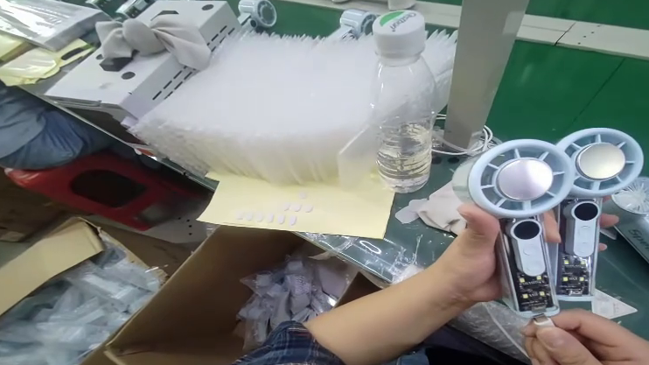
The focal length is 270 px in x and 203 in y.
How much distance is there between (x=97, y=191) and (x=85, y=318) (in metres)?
0.73

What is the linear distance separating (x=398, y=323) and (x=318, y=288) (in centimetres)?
85.6

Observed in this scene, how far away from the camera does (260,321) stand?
0.93 metres

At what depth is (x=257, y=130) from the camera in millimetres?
327

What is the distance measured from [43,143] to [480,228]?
1411 mm

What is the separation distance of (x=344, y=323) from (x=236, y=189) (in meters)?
0.31

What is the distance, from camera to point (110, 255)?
1031 mm

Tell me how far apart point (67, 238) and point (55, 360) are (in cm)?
51.1

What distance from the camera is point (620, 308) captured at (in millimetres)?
193

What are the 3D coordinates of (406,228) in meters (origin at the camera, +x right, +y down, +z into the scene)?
(0.102, 0.073, 0.321)

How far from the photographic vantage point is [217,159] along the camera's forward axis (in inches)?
16.95

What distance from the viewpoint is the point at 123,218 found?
1.61 m

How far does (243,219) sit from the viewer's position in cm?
40.6

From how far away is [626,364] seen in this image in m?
0.10

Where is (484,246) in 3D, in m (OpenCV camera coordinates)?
(0.106, 0.054, 0.160)

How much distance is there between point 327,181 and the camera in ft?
1.30

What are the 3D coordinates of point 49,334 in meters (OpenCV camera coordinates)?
(-0.831, 0.610, 0.871)
